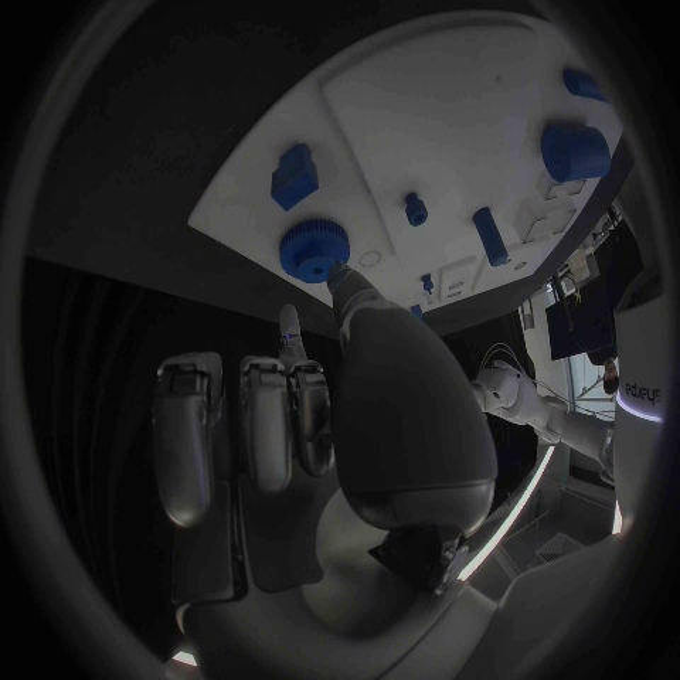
**Question:** Can I get the width of the larger blue gear at x=308, y=251 (centimeters)? Format: JSON
**Answer:** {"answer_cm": 5.7}

**Question:** depth from camera for the larger blue gear at x=308, y=251
(Unit: centimeters) Format: JSON
**Answer:** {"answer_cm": 13.9}

